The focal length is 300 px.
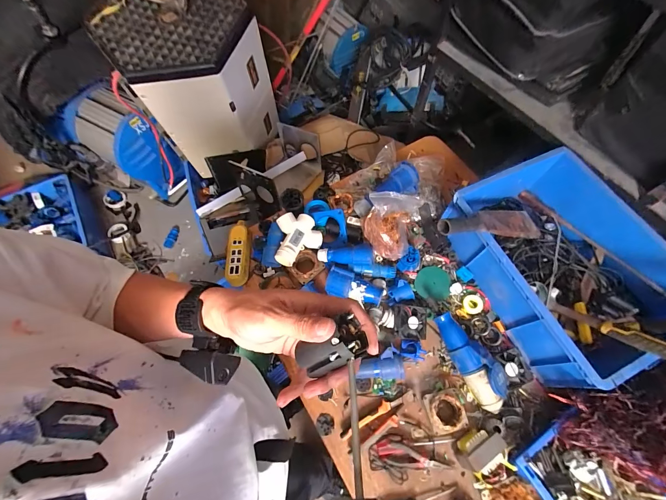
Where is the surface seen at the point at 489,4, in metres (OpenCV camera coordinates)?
(0.373, -0.583, 0.714)

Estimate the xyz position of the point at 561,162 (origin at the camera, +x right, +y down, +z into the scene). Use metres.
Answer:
(0.634, -0.242, 0.832)

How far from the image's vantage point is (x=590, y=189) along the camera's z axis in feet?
2.654

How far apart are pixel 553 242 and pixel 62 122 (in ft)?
6.483

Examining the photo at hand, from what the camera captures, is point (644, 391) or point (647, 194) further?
point (647, 194)

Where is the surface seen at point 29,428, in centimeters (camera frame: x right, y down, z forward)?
(-18.7, 11.0, 18.5)

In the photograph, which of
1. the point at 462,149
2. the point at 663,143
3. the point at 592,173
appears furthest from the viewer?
the point at 462,149

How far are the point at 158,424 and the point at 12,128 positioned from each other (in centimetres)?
155.5

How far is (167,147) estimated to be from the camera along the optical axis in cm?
157.4

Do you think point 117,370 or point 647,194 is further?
point 647,194

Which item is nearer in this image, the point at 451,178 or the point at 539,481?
the point at 539,481

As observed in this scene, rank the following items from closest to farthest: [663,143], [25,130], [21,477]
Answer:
[21,477] < [663,143] < [25,130]

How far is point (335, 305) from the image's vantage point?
0.266 m

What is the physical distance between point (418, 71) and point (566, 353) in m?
1.334

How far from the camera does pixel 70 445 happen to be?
199mm

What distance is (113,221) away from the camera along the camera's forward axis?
1.695 metres

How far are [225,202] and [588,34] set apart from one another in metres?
1.219

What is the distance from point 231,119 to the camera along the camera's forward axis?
3.696 feet

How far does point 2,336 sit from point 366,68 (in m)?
1.695

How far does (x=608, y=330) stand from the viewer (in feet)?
2.044

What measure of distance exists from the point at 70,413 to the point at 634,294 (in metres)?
1.061

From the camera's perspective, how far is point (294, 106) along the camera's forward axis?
5.057 feet

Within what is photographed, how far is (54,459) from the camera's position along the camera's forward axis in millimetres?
189
